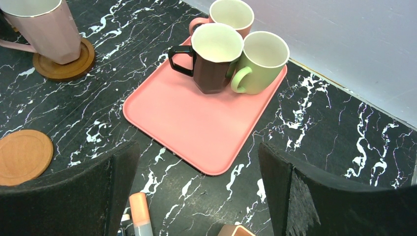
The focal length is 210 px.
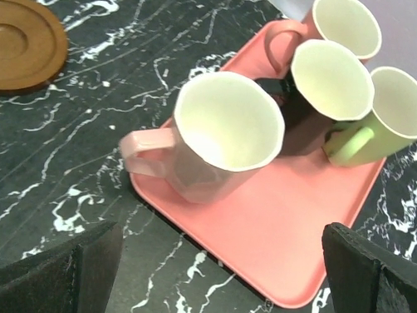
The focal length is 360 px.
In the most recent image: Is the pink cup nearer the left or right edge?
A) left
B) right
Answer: B)
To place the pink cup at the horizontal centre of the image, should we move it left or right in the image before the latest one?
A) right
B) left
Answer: A)
